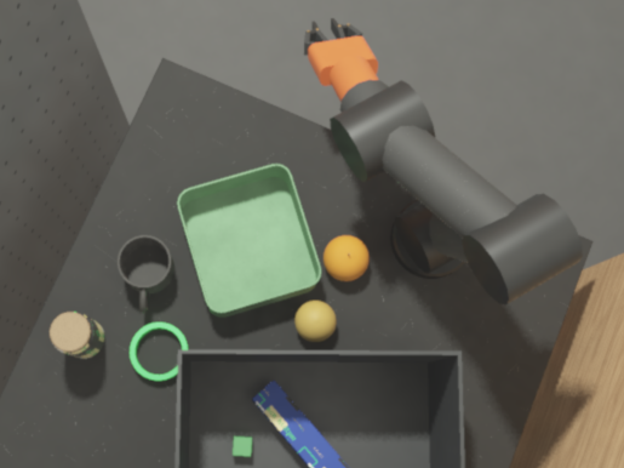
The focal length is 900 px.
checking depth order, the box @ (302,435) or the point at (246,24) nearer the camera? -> It looks like the box @ (302,435) is nearer.
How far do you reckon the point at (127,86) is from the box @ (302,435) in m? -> I'd say 1.14m.
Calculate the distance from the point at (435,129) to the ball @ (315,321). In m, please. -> 0.96m
